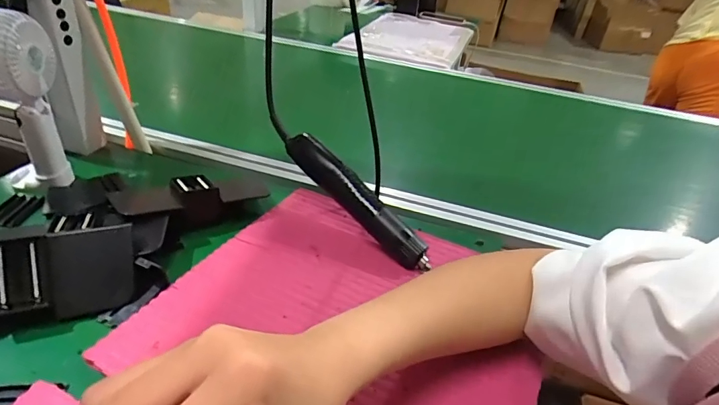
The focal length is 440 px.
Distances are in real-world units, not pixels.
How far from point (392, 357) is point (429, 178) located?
1.27 metres

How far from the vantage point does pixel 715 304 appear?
0.23 meters

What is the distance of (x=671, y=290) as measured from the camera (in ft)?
0.81

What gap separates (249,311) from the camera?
38.6 cm

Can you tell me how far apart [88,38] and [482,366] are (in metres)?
0.58

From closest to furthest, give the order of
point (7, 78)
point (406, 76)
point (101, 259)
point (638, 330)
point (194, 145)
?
point (638, 330)
point (101, 259)
point (7, 78)
point (194, 145)
point (406, 76)

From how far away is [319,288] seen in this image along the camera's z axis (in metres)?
0.41

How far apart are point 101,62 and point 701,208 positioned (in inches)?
74.48

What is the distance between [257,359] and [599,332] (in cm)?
22.0

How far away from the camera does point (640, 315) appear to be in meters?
0.26

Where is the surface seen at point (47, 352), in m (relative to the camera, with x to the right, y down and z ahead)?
(-0.244, 0.117, 0.342)

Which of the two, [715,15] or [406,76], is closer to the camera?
[406,76]

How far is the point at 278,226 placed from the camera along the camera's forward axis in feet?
1.62

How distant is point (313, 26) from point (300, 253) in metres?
1.30

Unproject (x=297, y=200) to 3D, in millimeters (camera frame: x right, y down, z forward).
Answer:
(-76, -3, 539)

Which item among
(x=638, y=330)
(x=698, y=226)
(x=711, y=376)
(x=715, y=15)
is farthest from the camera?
(x=698, y=226)

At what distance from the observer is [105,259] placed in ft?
1.25

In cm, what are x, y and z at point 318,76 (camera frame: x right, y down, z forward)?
(-11.4, -34.9, 121.5)

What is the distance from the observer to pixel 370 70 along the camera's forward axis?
1.09 meters

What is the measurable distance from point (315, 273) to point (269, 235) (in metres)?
0.08

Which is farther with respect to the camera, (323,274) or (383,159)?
(383,159)

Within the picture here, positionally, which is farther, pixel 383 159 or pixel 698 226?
pixel 698 226

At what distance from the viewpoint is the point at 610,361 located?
0.27 metres
